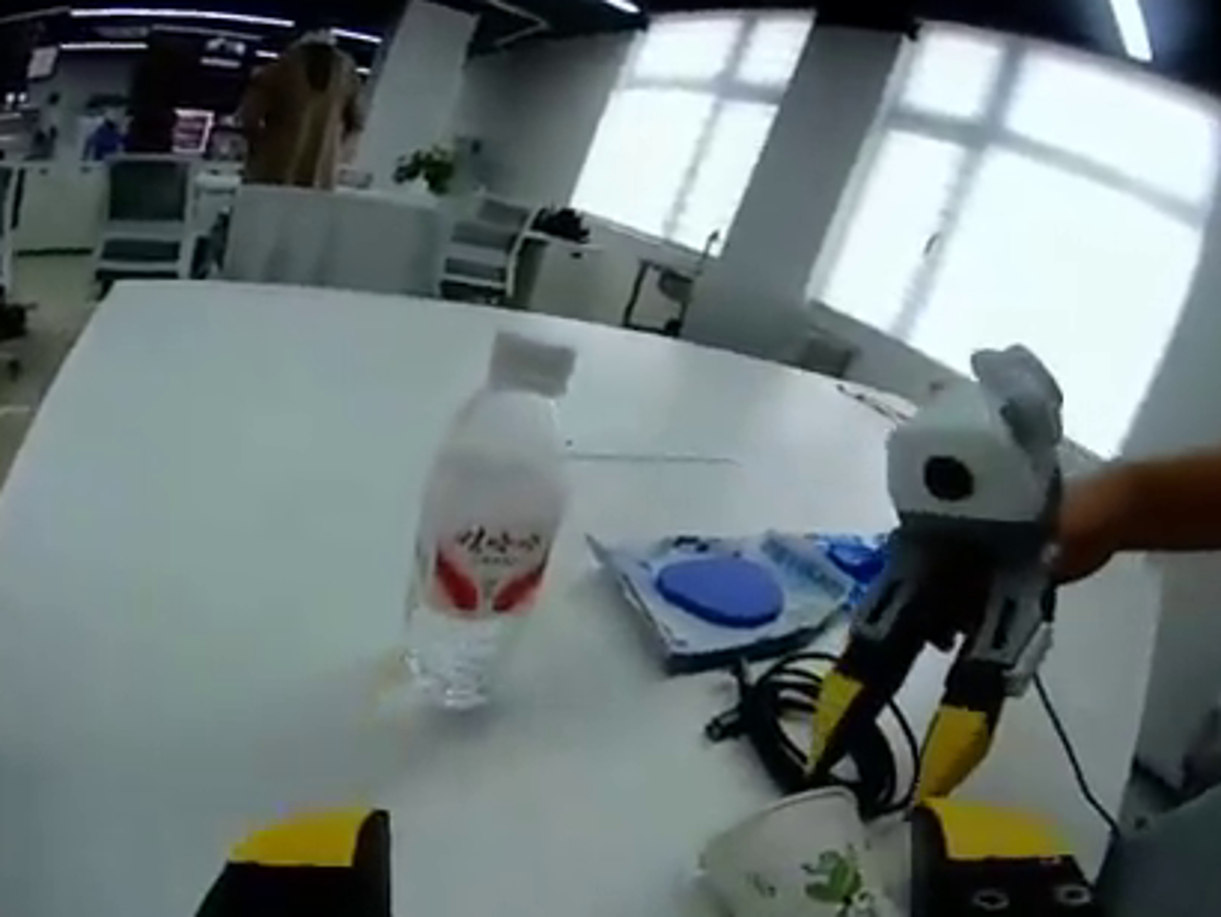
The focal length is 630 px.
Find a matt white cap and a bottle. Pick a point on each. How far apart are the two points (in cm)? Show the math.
Matt white cap: at (525, 364), depth: about 21.8 cm
Bottle: at (498, 483), depth: about 23.0 cm
Offset across the image: about 4.4 cm
Depth offset = 23.0 - 21.8 = 1.2 cm
Distance = sqrt(offset across the image^2 + depth offset^2) = sqrt(4.4^2 + 1.2^2) = 4.6 cm
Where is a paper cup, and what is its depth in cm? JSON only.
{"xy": [790, 870], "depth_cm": 20.2}
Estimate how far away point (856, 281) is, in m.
2.828
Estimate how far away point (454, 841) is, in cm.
22.3
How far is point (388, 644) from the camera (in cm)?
30.3
